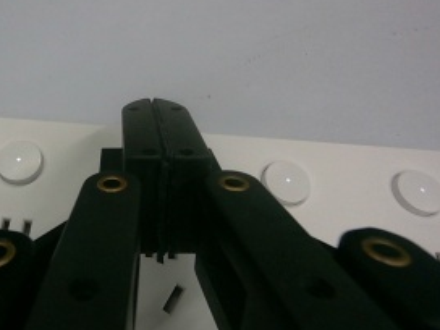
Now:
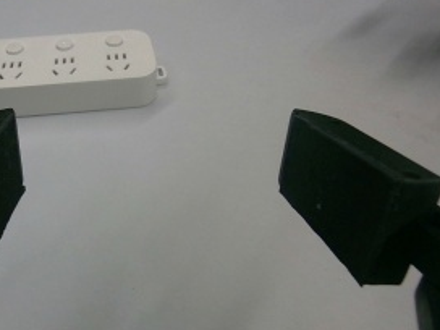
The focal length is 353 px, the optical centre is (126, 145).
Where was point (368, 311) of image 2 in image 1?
out of view
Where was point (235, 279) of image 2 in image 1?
out of view
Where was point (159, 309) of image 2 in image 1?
out of view
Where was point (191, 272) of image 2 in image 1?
out of view
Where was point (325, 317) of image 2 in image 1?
out of view
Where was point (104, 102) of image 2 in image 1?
out of view
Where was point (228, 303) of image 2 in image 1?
out of view
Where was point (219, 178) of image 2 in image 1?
out of view
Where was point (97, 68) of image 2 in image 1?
hidden
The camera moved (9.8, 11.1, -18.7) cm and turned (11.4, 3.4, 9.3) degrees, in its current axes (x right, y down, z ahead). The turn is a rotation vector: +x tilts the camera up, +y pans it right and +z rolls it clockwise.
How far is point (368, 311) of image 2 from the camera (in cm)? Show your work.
Same point in image 1: out of view, so can't triangulate
Depth by eye ≈ 18.5 cm
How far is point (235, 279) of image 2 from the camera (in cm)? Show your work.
Same point in image 1: out of view, so can't triangulate
Depth by eye ≈ 19.9 cm
